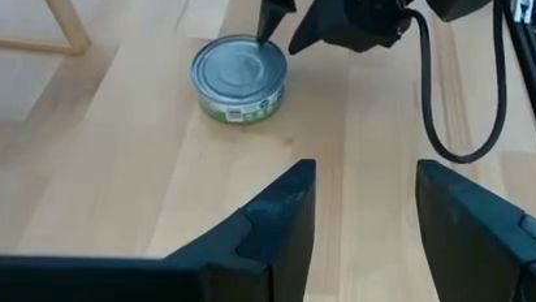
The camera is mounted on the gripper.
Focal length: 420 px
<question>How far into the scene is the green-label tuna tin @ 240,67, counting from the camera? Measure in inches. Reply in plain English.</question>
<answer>The distance from the camera to the green-label tuna tin @ 240,67 is 15.0 in.</answer>
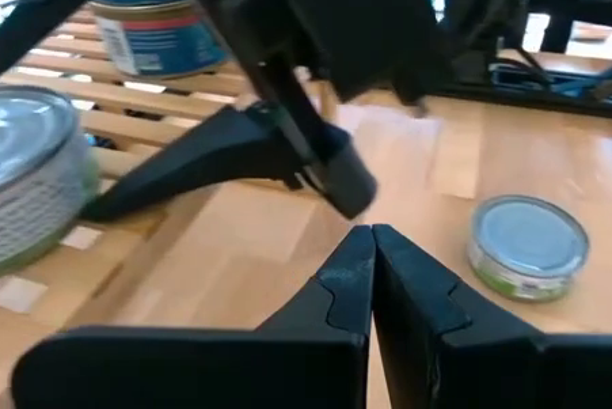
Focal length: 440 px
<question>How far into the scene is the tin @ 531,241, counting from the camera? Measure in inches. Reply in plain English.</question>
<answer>The distance from the camera to the tin @ 531,241 is 12.9 in.</answer>
